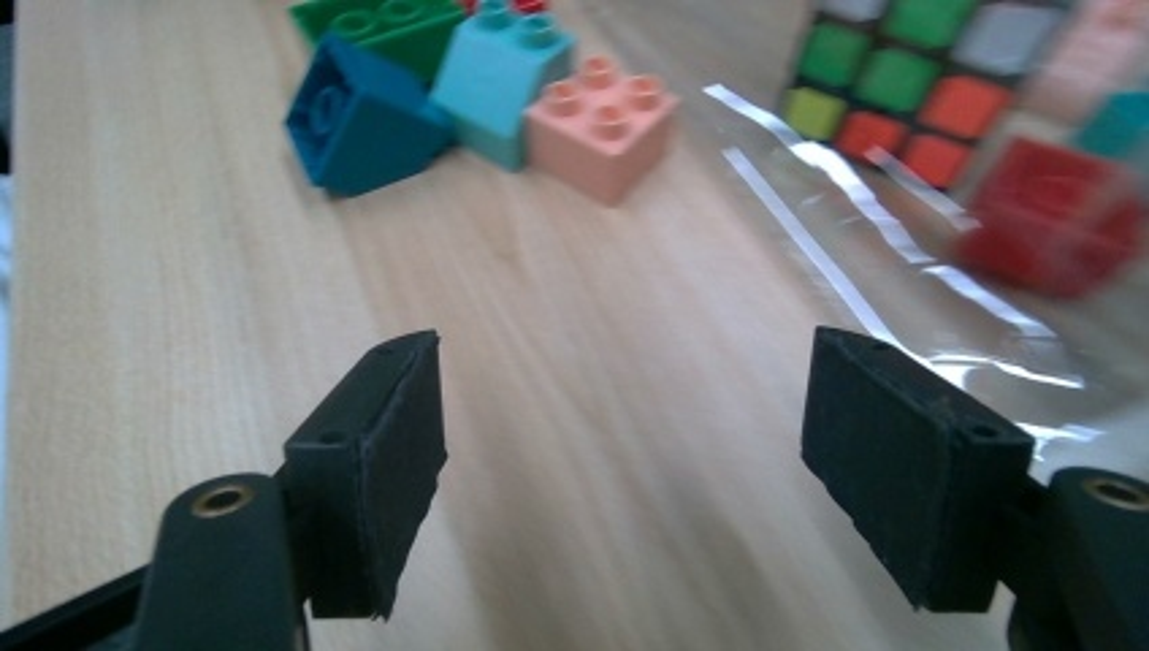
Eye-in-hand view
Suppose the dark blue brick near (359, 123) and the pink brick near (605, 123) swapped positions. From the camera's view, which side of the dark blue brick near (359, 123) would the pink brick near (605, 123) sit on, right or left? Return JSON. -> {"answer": "left"}
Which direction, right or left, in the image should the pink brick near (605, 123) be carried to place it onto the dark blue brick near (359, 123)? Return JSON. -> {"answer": "left"}
